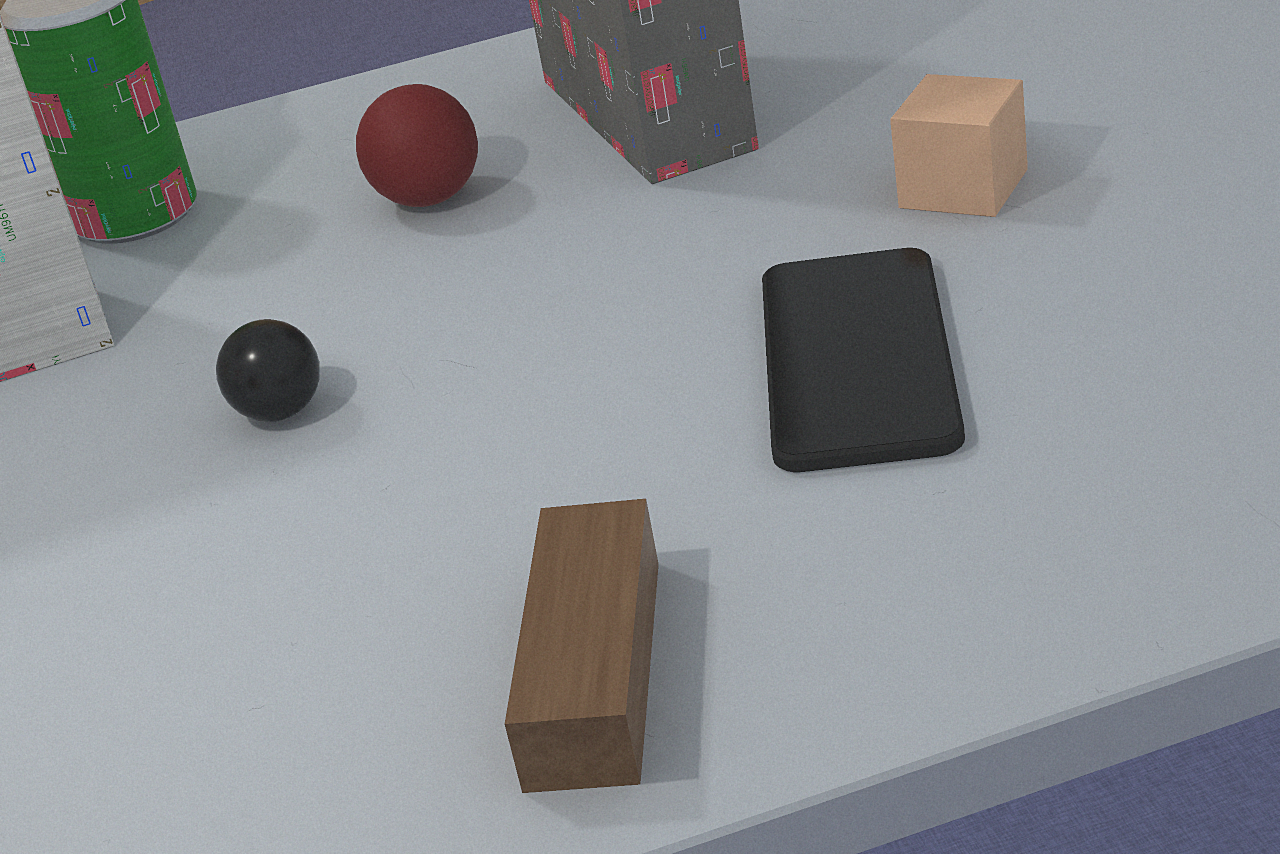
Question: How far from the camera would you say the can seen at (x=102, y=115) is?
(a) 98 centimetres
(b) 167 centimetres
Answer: a

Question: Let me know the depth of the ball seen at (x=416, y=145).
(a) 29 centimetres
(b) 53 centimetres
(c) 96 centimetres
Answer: c

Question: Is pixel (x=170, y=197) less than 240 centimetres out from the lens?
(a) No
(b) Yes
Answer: b

